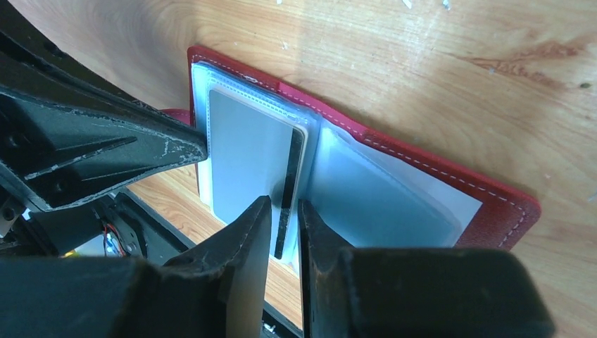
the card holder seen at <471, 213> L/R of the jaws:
right
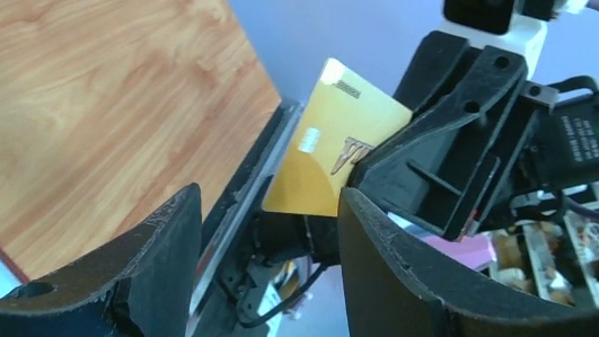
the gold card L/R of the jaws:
right
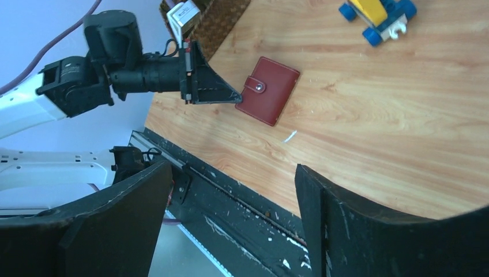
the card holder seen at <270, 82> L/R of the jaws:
right
